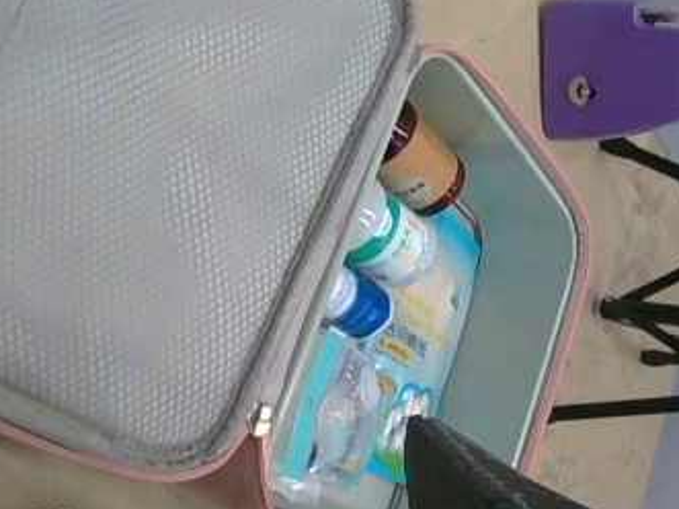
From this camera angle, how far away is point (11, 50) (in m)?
0.267

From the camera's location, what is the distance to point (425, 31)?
53.3cm

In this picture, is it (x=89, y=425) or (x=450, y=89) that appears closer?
(x=89, y=425)

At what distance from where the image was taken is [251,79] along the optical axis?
32.4cm

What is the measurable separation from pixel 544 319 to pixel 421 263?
0.382ft

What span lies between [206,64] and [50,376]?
0.438 ft

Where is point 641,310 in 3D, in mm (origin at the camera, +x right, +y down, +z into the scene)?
(260, 50, 730)

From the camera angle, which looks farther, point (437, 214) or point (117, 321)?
point (437, 214)

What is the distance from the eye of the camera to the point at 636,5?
23.92 inches

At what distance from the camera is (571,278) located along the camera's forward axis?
53.1 cm

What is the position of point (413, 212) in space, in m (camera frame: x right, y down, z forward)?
(0.040, -0.023, 0.457)

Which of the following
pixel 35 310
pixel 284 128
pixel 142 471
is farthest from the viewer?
pixel 284 128

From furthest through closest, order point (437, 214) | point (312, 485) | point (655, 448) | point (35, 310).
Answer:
point (655, 448) > point (437, 214) > point (312, 485) > point (35, 310)

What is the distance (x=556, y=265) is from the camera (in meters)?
0.537

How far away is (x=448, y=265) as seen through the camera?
53.7cm

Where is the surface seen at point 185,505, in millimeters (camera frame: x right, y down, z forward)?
(-79, 129, 399)

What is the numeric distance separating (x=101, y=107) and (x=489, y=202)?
31.5 centimetres

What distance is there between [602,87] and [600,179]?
140 millimetres

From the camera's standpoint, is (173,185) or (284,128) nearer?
(173,185)

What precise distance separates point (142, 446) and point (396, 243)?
192 mm

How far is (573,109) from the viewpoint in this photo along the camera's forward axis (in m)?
0.648

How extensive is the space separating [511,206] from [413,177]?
0.355 ft

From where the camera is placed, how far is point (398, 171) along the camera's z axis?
44.9cm
